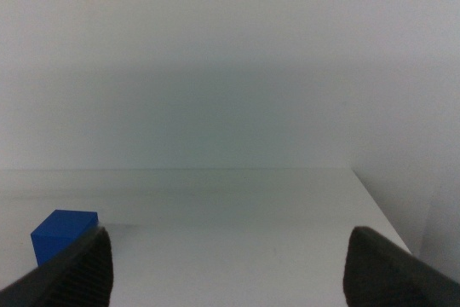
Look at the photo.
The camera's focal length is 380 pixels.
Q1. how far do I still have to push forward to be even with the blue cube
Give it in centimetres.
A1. 23.4 cm

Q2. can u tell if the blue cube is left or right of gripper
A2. left

